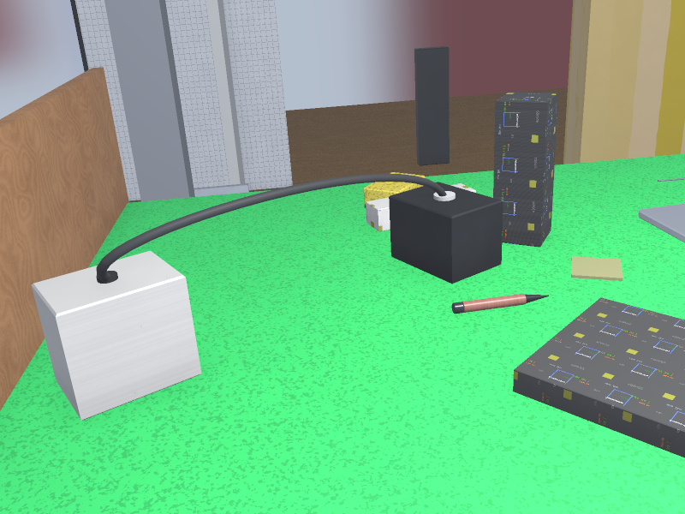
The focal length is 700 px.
Question: Is it pixel (1, 152) or the box at (525, 164) that's farther from the camera?
1) the box at (525, 164) 2) pixel (1, 152)
Answer: 1

Question: Is the tile at (596, 268) out past 660 millimeters from the camera?
1) Yes 2) No
Answer: 1

Question: Could you work out the distance between the box at (525, 164) and the tile at (596, 268)?
1) 171 millimeters 2) 54 millimeters 3) 96 millimeters
Answer: 1

Question: Could you check which is nearer to the camera, pixel (492, 447) or the marker at (494, 302)?
1) pixel (492, 447) 2) the marker at (494, 302)
Answer: 1

Question: how far away is pixel (679, 432) from the camera in this shot
1) 572 millimeters 2) 361 millimeters 3) 906 millimeters
Answer: 1

Question: What distance separates pixel (628, 333) from the camera?
1) 1459 millimeters 2) 1022 millimeters 3) 502 millimeters 4) 716 millimeters
Answer: 4

Question: How much larger is the depth of pixel (359, 195) than that of pixel (667, 228)?
1) 126 millimeters 2) 261 millimeters
Answer: 2

Question: How far is pixel (384, 234) from me, looking through this camera?
1) 241 millimeters 2) 1091 millimeters 3) 512 millimeters 4) 113 millimeters
Answer: 2

